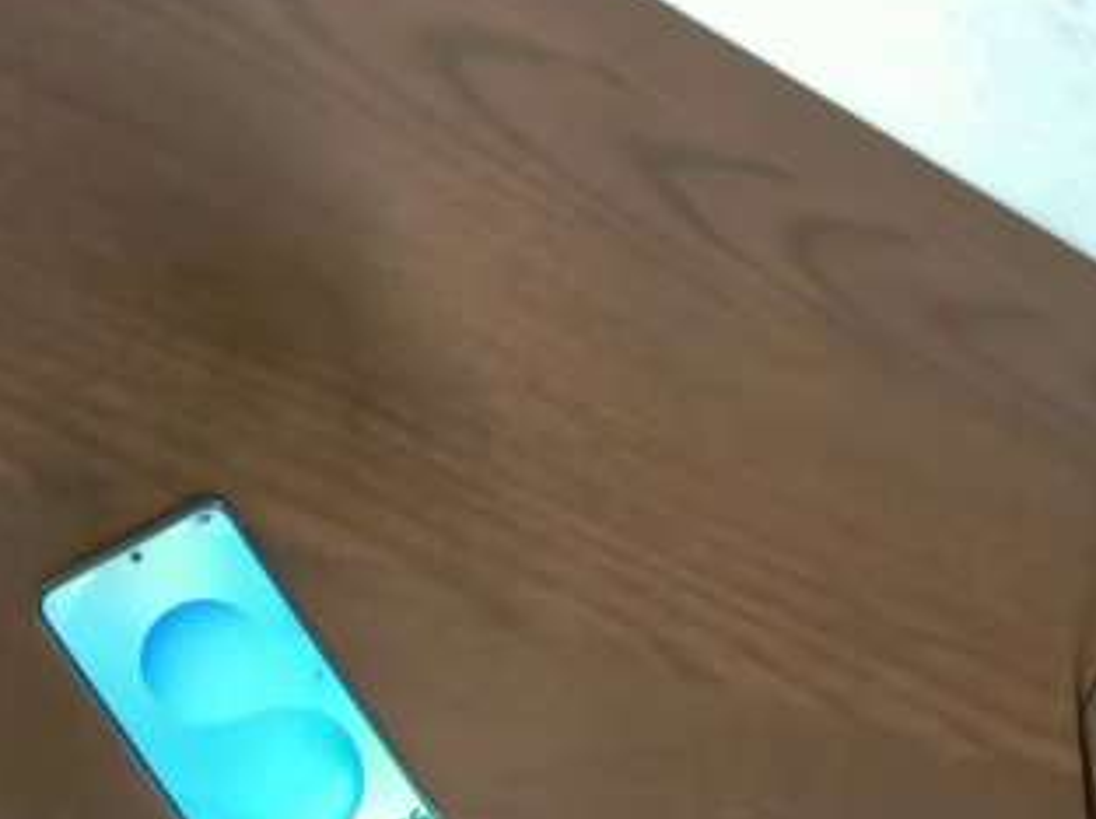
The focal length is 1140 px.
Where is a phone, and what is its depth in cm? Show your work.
Position in the image: (187, 638)
Edges: (154, 786), (331, 666)
Apparent span = √((331 - 154)² + (786 - 666)²) = 214 px
Actual span ≈ 6.7 cm
Depth = focal length × actual span / apparent span = 1140 × 6.7 / 214 = 35.7 cm
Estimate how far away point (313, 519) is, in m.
0.418
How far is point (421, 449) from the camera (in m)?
0.449
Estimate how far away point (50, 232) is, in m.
0.396
